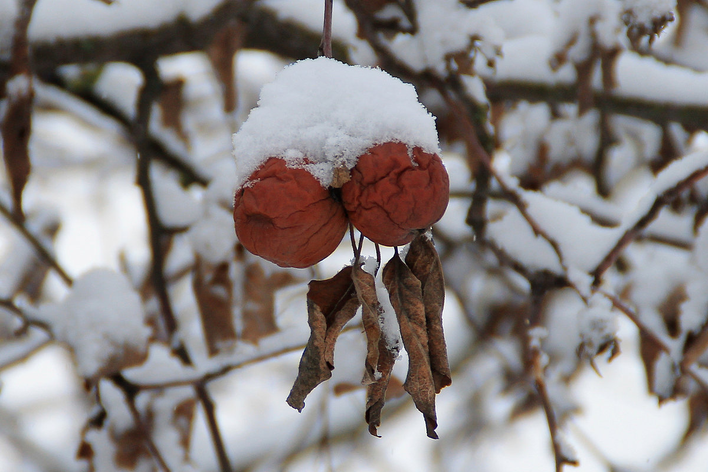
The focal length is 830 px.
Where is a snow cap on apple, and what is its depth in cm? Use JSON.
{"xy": [335, 155], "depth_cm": 34.5}
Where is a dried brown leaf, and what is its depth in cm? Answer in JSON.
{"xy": [413, 337], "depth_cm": 35.1}
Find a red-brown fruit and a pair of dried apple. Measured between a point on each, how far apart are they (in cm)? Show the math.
Red-brown fruit: pixel (287, 216), depth ≈ 34.0 cm
Pair of dried apple: pixel (321, 218), depth ≈ 34.9 cm
Difference across the image ≈ 1.3 cm
Depth difference = 34.9 - 34.0 = 0.9 cm
Total distance = √(difference across the image² + depth difference²) = √(1.3² + 0.9²) = 1.6 cm
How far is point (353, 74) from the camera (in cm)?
36.2
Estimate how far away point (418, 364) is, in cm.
35.3
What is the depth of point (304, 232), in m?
0.346
